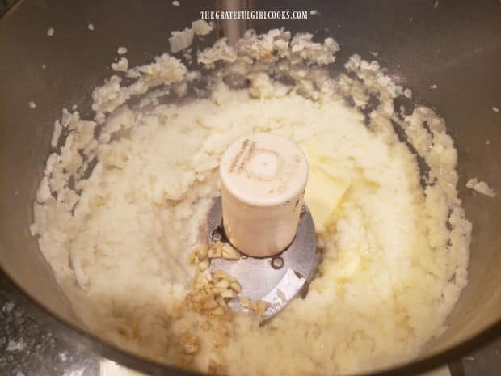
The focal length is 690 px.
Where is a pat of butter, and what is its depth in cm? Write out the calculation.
Pixel: (323, 189)
Opposite edges: (322, 230), (324, 157)
Span in the image = √((324 - 322)² + (230 - 157)²) = 73 px
Real span ≈ 3.4 cm
Distance from the camera = focal length × real span / span in the image = 690 × 3.4 / 73 = 32.1 cm
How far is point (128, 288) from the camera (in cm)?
28.5
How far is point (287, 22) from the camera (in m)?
0.319
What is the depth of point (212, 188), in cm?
32.9
